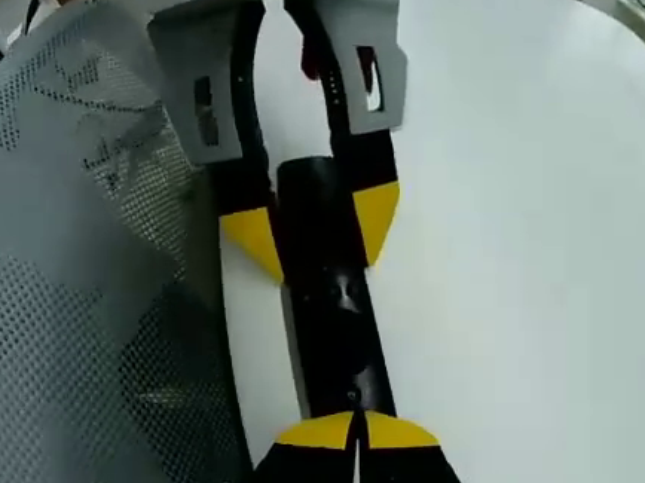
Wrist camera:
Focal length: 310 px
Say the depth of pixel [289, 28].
I'd estimate 29.1cm.

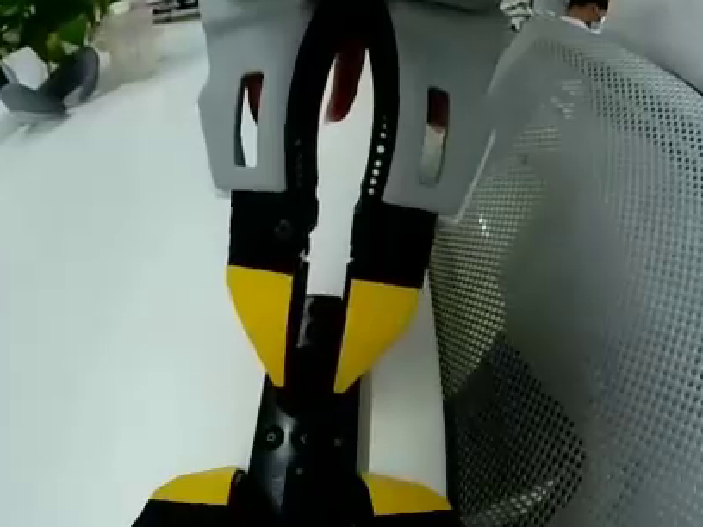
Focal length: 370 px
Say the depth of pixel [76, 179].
I'd estimate 24.7cm.

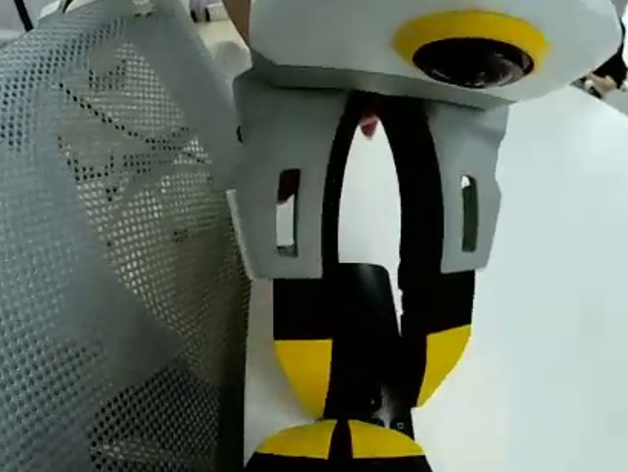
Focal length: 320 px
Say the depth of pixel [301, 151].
I'd estimate 9.2cm.

